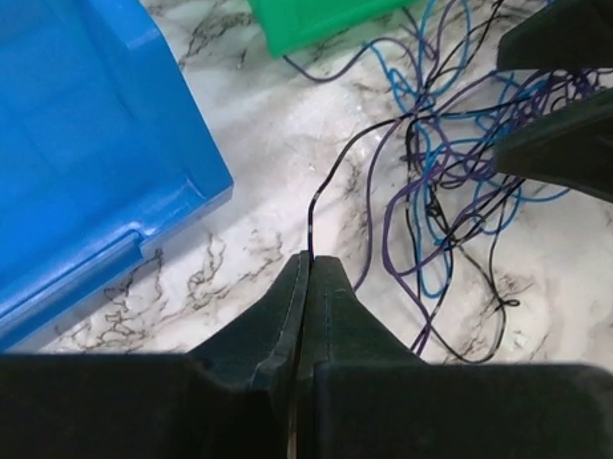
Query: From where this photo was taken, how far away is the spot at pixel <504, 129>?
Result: 0.274 m
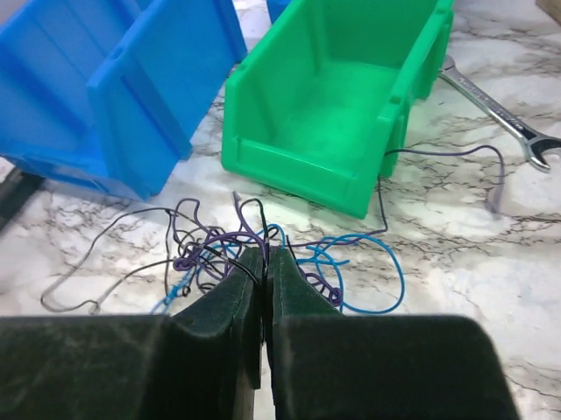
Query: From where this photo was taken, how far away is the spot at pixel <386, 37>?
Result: 0.301 m
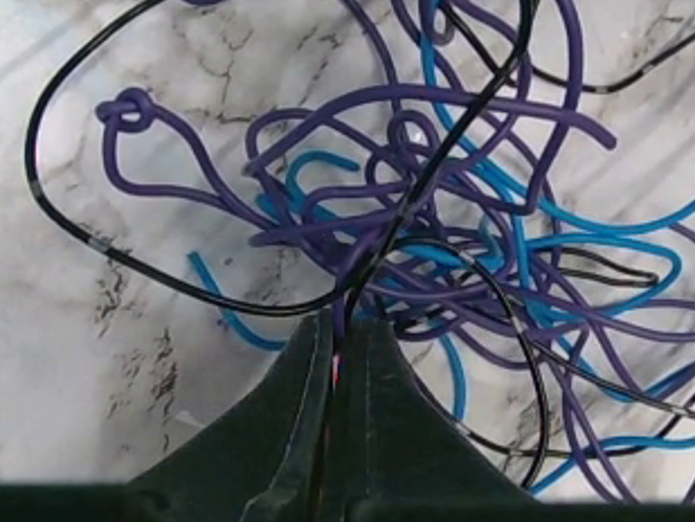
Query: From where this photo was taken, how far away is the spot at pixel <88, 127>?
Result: 0.155 m
